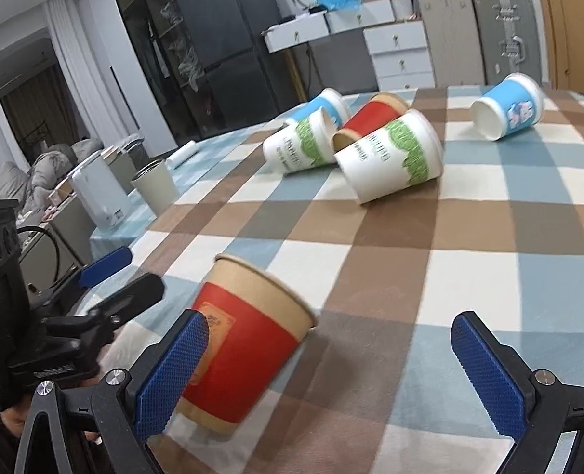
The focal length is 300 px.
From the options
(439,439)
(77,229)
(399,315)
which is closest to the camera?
(439,439)

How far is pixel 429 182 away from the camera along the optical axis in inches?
11.03

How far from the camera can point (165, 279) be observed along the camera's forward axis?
32.2cm

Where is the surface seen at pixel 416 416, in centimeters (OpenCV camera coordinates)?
(6.4, 9.9, 12.8)

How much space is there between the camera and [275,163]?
15.26 inches

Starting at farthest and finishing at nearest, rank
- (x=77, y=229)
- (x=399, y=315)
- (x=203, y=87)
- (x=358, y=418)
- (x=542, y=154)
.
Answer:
(x=203, y=87), (x=77, y=229), (x=542, y=154), (x=399, y=315), (x=358, y=418)

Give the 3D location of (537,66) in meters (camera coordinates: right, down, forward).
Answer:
(1.363, -0.992, 1.026)

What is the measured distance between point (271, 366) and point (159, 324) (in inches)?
6.55

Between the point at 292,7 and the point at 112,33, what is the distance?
207.3 centimetres

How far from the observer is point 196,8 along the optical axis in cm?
166.0

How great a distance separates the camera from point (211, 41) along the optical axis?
1.830 metres

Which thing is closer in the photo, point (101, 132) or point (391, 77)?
point (391, 77)

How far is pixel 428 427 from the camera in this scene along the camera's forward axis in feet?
0.395

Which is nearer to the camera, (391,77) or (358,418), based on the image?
(358,418)

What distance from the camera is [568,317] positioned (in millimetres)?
120

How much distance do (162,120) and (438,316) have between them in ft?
10.719

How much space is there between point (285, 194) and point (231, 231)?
0.081 m

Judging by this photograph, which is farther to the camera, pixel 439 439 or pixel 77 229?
pixel 77 229

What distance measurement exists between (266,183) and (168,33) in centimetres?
271.4

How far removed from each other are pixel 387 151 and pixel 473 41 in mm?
1685

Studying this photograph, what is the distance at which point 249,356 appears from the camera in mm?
145

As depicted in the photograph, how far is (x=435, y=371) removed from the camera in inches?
5.65

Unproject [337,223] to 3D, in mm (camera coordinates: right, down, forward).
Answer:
(44, -13, 283)
